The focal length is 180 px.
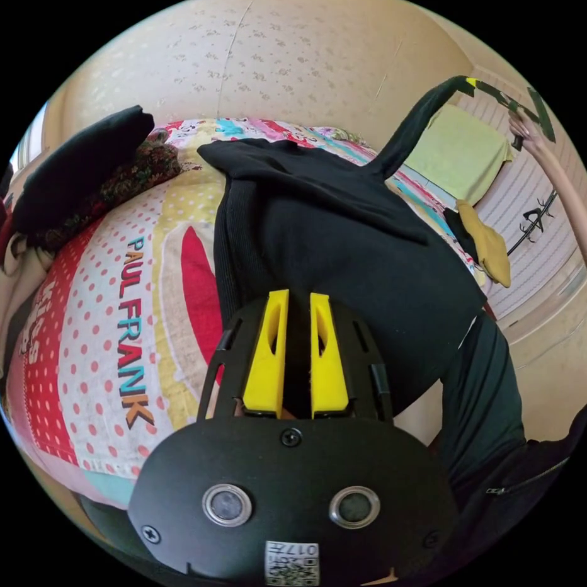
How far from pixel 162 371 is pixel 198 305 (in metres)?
0.058

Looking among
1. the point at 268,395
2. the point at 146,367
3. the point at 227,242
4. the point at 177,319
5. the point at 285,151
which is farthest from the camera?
the point at 285,151

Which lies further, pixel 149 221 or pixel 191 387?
pixel 149 221

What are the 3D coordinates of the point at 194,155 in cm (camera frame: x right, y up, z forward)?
(-25.1, 35.0, 33.3)

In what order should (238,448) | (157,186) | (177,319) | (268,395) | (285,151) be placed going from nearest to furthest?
(238,448)
(268,395)
(177,319)
(157,186)
(285,151)

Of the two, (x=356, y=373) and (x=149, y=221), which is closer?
(x=356, y=373)

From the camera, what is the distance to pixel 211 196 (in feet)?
0.751

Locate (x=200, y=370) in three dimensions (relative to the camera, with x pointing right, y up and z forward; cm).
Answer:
(-6.5, -5.2, 10.8)

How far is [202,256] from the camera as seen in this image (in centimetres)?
16.2

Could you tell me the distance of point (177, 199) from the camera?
21.2cm

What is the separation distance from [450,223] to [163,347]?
3.066 feet

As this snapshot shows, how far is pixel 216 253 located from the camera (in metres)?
0.156

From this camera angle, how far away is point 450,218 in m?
0.552

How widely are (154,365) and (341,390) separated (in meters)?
0.124

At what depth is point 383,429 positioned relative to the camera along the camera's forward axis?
0.144ft

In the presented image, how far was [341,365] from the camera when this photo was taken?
7.5cm

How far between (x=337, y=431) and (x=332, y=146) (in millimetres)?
1230

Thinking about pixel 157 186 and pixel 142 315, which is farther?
pixel 157 186

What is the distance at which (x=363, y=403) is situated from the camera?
0.059 m

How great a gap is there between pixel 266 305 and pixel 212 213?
16.9 centimetres

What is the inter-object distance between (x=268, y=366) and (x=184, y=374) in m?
0.074

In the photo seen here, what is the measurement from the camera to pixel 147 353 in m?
0.101

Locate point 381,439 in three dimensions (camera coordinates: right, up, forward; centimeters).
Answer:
(2.8, -4.7, 4.1)
